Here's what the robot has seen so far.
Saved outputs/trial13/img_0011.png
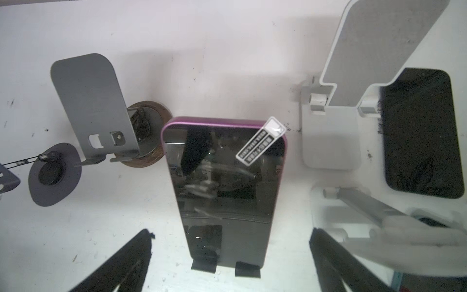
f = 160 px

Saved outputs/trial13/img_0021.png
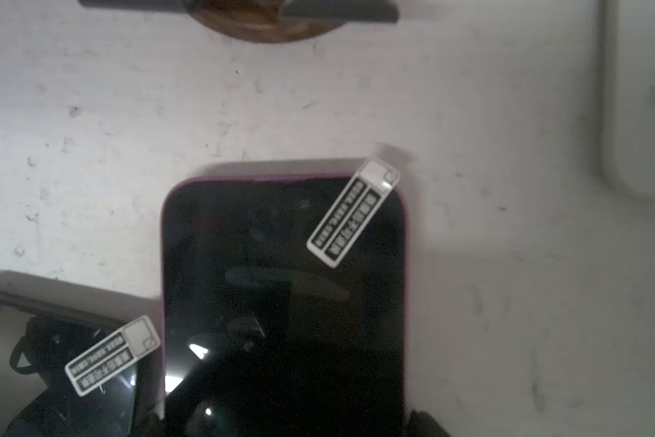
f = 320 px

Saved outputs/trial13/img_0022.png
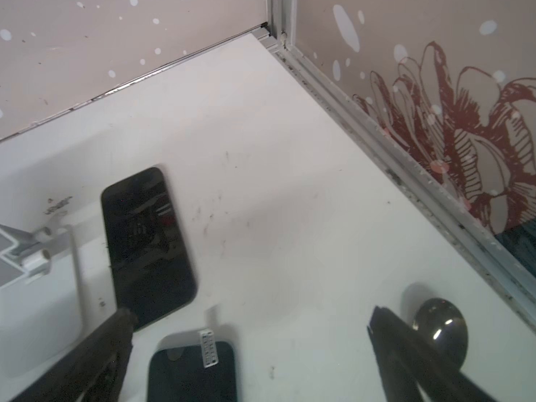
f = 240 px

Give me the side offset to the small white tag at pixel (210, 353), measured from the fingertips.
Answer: 33 mm to the left
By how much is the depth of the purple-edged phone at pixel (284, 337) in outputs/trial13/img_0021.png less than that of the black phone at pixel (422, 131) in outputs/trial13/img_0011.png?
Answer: 105 mm
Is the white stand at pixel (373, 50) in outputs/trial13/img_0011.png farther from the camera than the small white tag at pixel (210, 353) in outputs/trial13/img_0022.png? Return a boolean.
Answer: False
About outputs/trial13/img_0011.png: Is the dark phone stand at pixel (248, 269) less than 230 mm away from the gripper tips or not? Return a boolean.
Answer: True
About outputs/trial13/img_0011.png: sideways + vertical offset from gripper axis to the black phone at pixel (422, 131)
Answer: 227 mm to the right, then 12 mm up
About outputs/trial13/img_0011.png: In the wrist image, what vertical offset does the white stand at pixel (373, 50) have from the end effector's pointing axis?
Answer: 91 mm up
